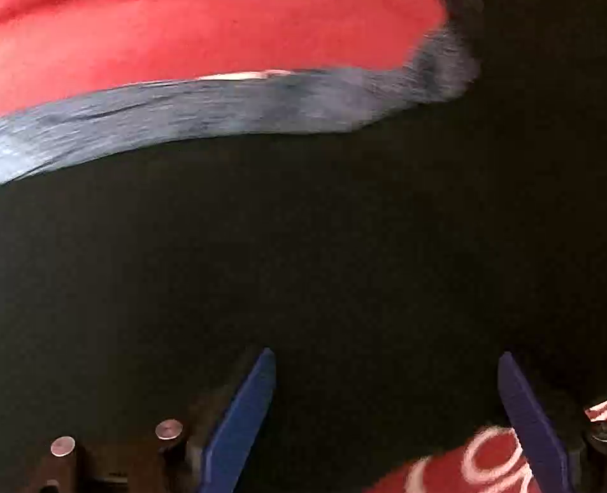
Seen from the camera, which is farther off, the black pants @ (351, 248) or the surface at (327, 13)?
the surface at (327, 13)

Seen from the camera, which is farther off, the surface at (345, 28) or the surface at (257, 118)?
the surface at (345, 28)

Seen from the camera, which is farther off, the surface at (49, 183) or the surface at (265, 33)?
the surface at (265, 33)

From this vantage point, how far off is the surface at (345, 190)? (Unit: inches)
about 6.5 in

How far does the black pants @ (351, 248) sit from the surface at (257, 118)? (Unit: inches)
about 3.0 in

depth from camera for the surface at (386, 229)
(Unit: inches)
about 6.2 in

